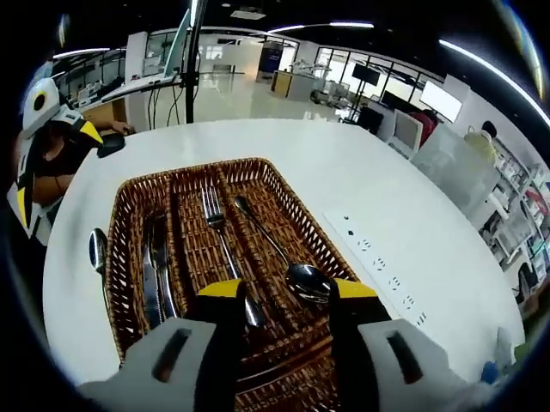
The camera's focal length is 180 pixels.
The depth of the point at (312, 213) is 30 cm.
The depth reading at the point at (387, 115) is 311 cm.
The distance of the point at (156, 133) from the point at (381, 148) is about 82 cm.
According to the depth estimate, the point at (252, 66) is 452 cm from the camera.
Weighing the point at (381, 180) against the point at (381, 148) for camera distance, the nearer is the point at (381, 180).
